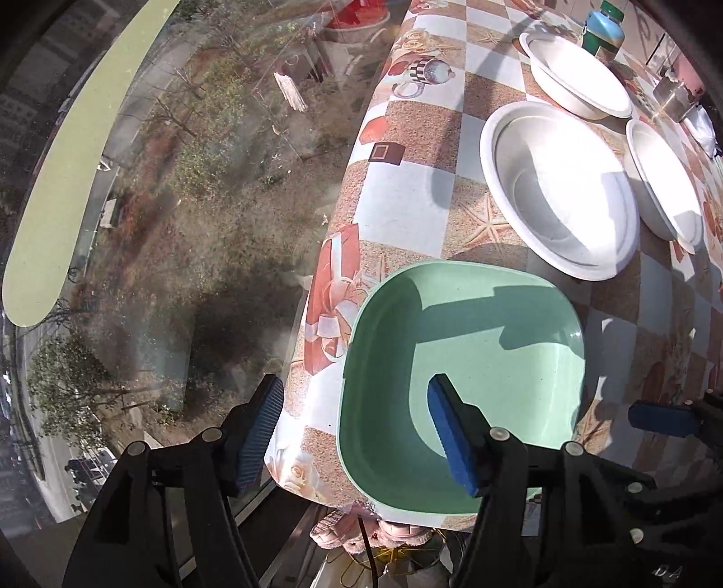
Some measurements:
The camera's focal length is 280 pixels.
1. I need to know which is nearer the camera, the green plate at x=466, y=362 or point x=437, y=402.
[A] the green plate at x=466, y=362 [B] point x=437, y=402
B
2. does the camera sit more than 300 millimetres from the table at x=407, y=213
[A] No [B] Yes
A
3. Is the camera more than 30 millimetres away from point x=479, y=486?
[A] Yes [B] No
A
